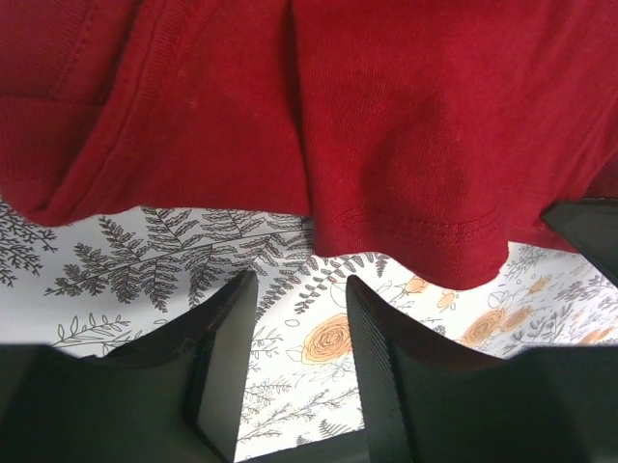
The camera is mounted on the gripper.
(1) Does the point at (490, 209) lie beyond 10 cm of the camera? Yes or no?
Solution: yes
